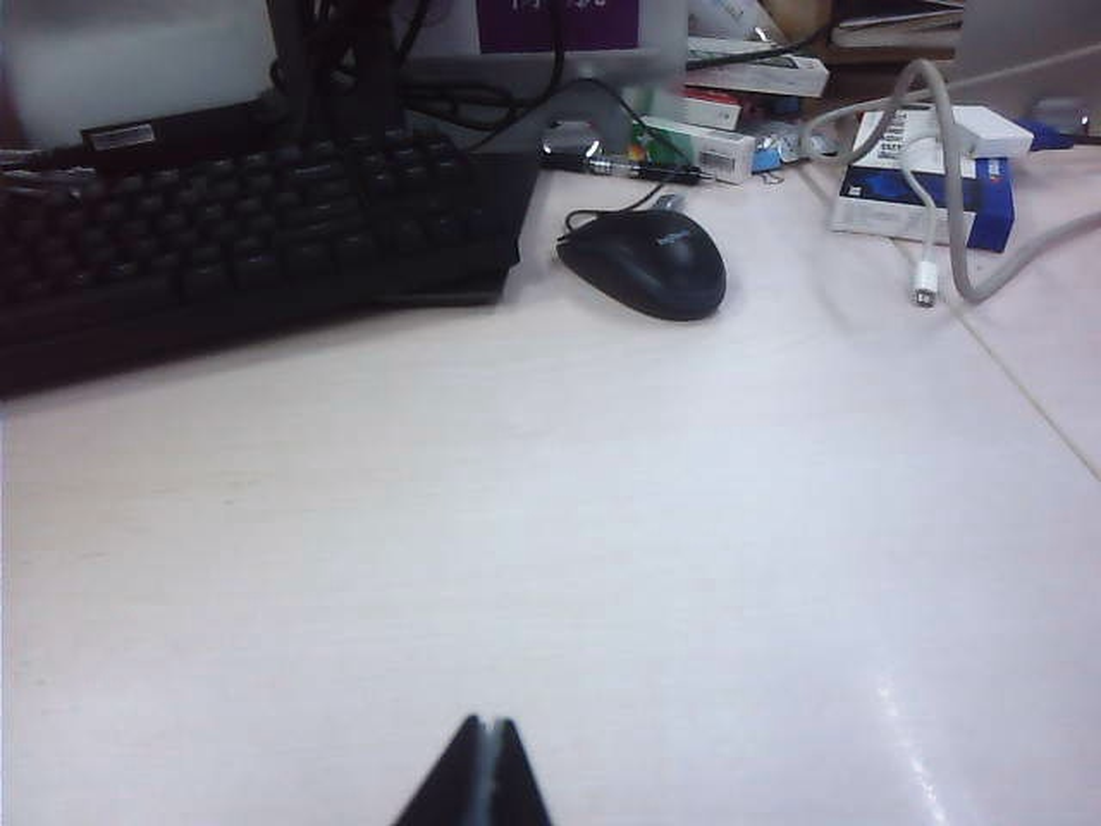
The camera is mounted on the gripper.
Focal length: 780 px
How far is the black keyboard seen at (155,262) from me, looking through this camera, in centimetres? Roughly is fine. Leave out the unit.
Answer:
38
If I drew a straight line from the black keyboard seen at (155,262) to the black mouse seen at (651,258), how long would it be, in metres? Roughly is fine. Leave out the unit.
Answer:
0.24
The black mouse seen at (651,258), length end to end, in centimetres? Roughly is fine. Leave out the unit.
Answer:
9
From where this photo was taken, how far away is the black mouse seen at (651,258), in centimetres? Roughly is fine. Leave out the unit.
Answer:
40
